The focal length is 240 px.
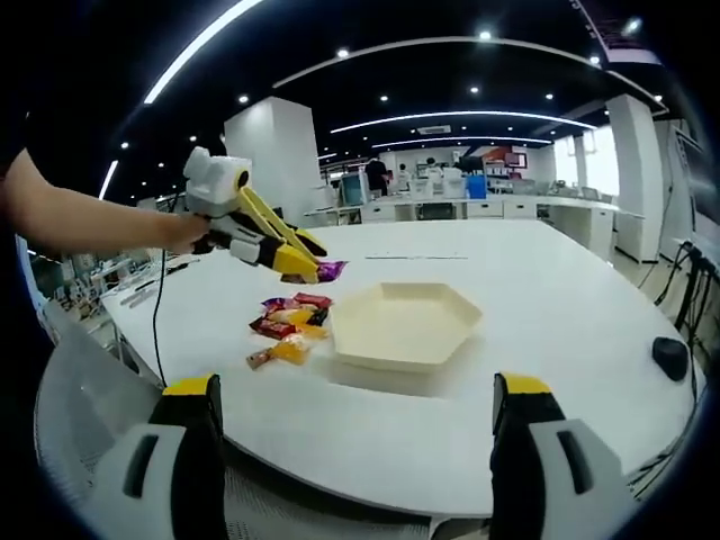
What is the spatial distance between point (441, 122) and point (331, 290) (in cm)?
586.4

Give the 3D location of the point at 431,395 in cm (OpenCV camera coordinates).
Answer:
(7.7, 12.4, 21.0)

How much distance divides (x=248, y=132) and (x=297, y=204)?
53.32 inches

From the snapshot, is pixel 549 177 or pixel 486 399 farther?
pixel 549 177

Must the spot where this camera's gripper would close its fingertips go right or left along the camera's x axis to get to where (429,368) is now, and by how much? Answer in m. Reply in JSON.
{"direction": "right", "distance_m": 0.063}

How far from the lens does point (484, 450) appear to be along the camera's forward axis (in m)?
0.134

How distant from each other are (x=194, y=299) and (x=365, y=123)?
16.576 feet

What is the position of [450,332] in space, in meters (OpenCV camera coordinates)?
(0.127, 0.080, 0.295)

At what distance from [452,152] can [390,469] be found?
6312 mm

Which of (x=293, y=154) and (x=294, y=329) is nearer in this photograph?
(x=294, y=329)

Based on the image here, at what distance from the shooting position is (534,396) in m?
0.061

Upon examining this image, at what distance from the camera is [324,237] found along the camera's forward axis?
1.073 meters

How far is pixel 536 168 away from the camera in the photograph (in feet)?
14.601

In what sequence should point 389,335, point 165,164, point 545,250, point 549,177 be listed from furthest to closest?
point 549,177, point 165,164, point 545,250, point 389,335

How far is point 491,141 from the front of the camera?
4.729m

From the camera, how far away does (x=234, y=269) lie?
2.635 ft

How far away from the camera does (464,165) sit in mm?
4508

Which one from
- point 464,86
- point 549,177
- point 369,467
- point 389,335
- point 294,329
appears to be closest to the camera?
point 369,467

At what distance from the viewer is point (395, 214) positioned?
2460 mm

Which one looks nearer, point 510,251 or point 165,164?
point 510,251

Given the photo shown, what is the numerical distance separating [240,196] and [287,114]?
3.442 metres

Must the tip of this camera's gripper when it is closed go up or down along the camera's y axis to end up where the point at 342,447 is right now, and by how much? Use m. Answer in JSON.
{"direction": "down", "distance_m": 0.098}

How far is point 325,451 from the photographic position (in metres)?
0.165

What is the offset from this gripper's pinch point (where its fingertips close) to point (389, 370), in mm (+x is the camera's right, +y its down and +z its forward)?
(28, 57, 129)

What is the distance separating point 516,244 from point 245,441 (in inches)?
31.28

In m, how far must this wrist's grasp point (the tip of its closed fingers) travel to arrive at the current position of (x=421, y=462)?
0.108

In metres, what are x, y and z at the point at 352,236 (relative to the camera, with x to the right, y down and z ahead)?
(-0.015, -0.156, 1.003)
